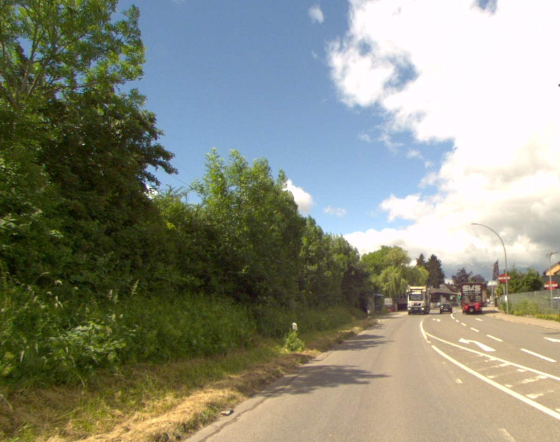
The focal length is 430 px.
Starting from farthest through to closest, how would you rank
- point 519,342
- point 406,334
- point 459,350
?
1. point 406,334
2. point 519,342
3. point 459,350

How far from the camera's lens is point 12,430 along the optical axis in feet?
17.0

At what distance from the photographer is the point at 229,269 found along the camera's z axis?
630 inches

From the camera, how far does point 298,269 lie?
2189 cm

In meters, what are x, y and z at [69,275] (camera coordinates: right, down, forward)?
(-3.71, 1.09, 8.98)

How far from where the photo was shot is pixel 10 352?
19.7ft

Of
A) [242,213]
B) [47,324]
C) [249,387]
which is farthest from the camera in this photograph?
[242,213]

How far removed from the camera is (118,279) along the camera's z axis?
1049 centimetres

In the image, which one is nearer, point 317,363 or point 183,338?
point 183,338

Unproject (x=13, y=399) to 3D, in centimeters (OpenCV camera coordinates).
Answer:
(-311, 218, 571)

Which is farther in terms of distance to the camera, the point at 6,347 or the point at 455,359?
the point at 455,359

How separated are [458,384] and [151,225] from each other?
9131 millimetres

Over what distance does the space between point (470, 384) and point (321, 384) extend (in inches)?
124

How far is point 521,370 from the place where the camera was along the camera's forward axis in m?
8.50

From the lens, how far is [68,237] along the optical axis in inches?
392

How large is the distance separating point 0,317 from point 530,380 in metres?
9.06

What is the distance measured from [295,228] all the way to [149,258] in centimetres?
948

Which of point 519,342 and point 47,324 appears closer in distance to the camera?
point 47,324

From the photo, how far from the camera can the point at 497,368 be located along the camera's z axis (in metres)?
8.96

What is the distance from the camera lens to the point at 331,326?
24.0 metres

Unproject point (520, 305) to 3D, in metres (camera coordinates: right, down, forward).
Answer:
(22.33, 7.38, 35.22)

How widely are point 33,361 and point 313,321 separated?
15623 mm

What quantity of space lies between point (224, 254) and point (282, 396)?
793 centimetres
